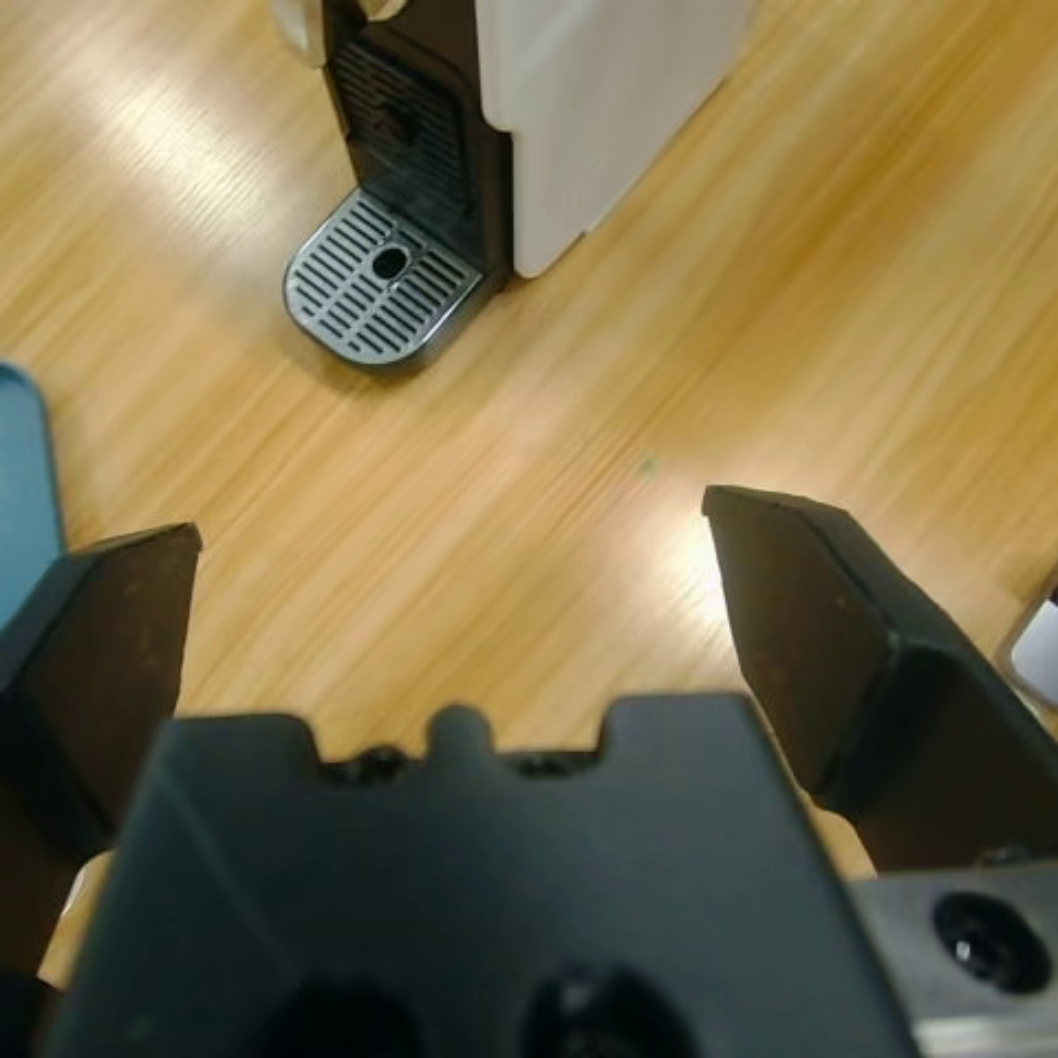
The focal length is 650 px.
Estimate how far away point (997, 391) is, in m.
0.306
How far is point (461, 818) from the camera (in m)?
0.049
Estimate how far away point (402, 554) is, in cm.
31.6
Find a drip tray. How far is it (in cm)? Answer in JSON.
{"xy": [375, 287], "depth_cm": 31.7}
